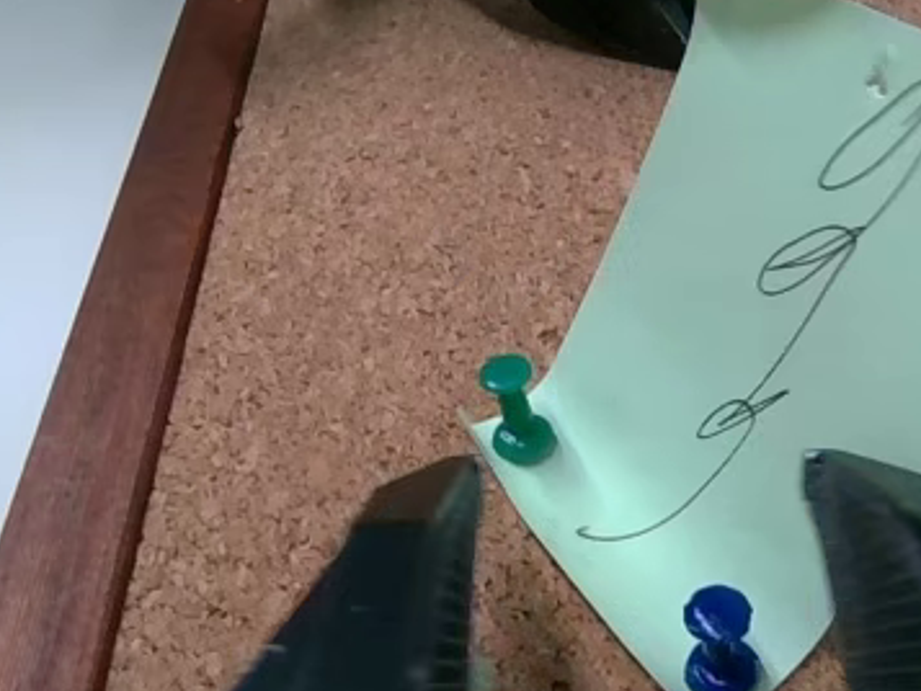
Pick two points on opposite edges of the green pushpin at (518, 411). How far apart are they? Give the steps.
Actual span ≈ 1.5 cm
Opposite edges: (507, 355), (529, 464)
Apparent span = √((529 − 507)² + (464 − 355)²) = 111 px
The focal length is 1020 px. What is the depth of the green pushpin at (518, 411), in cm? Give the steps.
Depth = focal length × actual span ÷ apparent span = 1020 × 1.5 ÷ 111 = 13.8 cm
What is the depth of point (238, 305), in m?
0.157
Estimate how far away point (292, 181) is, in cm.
17.6
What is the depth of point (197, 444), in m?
0.139
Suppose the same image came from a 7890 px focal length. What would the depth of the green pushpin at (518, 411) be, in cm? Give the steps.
Depth = focal length × actual span ÷ apparent span = 7890 × 1.5 ÷ 111 = 106.6 cm
